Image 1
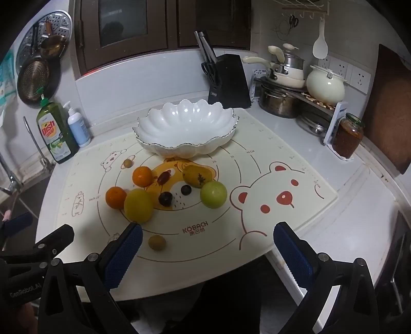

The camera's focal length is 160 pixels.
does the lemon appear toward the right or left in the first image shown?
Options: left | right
left
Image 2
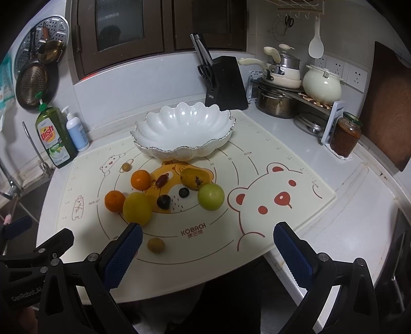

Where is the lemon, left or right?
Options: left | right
left
